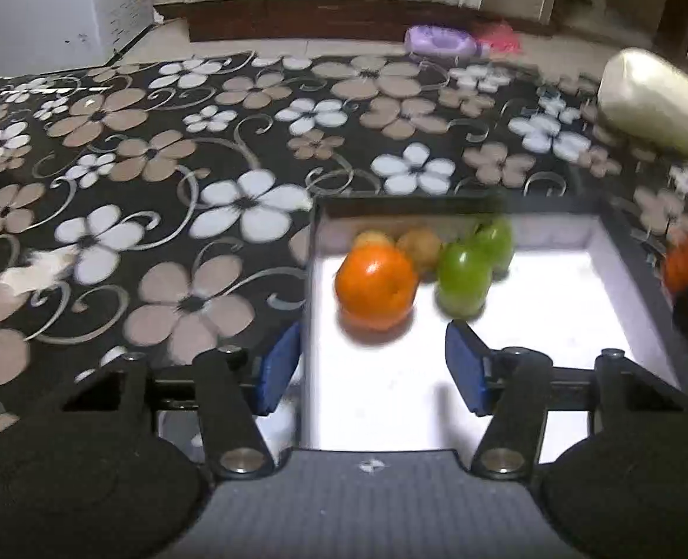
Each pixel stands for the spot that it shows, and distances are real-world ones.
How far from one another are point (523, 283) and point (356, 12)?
5.128 ft

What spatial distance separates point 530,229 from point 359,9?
1538mm

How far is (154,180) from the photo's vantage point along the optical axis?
0.29 m

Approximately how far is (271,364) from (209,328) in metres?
0.11

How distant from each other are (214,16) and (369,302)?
1.71 meters

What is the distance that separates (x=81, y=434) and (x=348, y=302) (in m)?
0.14

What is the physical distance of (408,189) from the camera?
288 mm

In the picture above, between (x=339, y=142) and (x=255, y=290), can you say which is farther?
(x=339, y=142)

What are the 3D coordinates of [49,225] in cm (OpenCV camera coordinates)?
(-20.8, -3.1, 25.7)

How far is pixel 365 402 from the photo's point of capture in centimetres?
19.2

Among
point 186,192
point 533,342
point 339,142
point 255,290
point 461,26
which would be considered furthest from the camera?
point 461,26

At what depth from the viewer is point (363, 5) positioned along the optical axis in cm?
141.0

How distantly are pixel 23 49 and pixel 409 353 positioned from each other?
194.4 cm

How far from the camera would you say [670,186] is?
306mm

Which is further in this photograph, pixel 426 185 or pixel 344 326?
pixel 426 185

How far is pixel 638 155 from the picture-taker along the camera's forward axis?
1.091 feet

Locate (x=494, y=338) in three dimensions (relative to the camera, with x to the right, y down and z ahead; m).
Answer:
(0.075, 0.031, 0.212)

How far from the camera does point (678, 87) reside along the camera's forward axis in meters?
0.29

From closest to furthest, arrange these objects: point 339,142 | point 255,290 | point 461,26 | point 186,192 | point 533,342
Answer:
point 533,342 → point 255,290 → point 186,192 → point 339,142 → point 461,26

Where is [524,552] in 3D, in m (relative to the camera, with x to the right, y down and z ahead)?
(0.021, 0.035, 0.043)

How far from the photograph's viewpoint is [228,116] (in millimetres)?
343

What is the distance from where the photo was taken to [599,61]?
167.1 centimetres

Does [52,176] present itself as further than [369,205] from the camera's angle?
Yes
